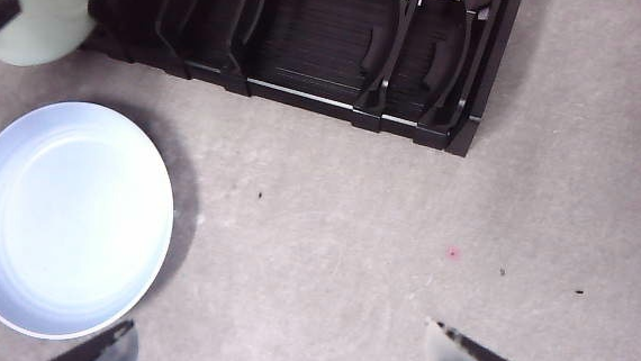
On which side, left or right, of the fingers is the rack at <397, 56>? right
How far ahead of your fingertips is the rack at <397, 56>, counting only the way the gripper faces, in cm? 27.0
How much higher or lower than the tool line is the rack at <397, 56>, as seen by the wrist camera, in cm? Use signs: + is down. -6.0
